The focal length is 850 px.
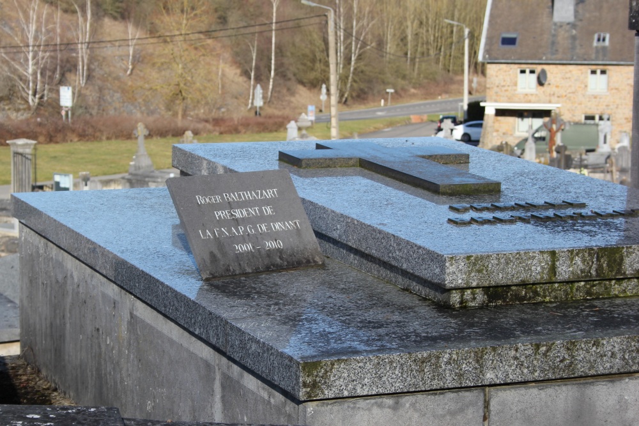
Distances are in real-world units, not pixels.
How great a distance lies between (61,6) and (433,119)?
24941mm

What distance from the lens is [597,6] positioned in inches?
1534

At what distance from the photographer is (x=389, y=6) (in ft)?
232

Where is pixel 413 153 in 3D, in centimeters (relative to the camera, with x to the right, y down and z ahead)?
(82, -52, 740)

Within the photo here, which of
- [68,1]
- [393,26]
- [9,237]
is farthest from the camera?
[393,26]

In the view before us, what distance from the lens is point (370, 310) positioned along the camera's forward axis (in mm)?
4184

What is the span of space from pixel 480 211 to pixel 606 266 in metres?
1.05

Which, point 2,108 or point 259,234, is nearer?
point 259,234

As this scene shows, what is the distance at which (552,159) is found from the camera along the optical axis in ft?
72.7

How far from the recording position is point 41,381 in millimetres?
6441

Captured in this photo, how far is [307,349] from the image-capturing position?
3537 mm

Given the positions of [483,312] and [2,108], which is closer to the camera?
[483,312]

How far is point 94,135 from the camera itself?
3966 cm

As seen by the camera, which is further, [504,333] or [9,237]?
[9,237]

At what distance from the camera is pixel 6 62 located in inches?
1790

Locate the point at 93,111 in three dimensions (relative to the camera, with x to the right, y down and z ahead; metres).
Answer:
(-12.85, -5.78, 48.09)

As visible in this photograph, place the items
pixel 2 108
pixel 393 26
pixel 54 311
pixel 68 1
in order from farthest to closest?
pixel 393 26, pixel 68 1, pixel 2 108, pixel 54 311

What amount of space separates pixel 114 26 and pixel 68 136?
1915 cm

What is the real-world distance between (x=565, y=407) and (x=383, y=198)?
2.14 meters

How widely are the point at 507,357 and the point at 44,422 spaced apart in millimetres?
2064

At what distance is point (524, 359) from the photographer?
12.1 feet

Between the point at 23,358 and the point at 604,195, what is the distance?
4741 millimetres

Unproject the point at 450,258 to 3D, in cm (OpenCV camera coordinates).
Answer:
(64, 22, 410)
